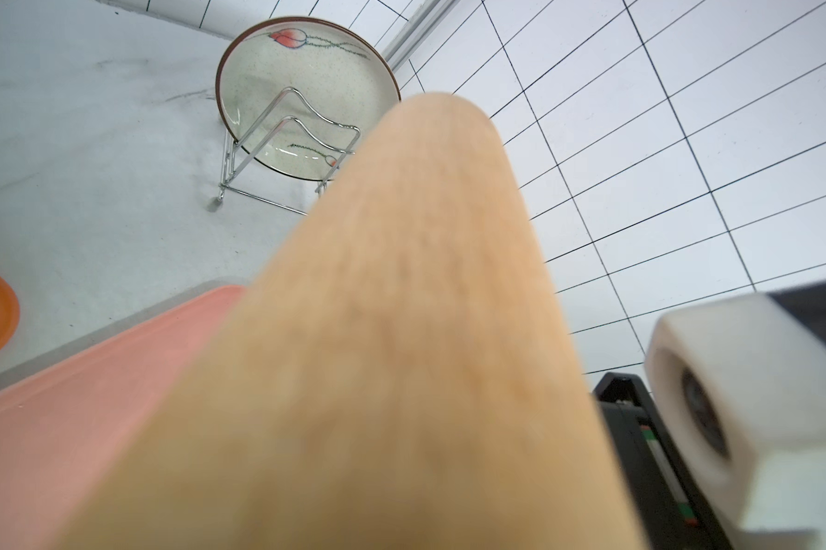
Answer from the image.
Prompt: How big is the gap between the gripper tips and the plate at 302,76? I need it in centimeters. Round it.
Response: 33

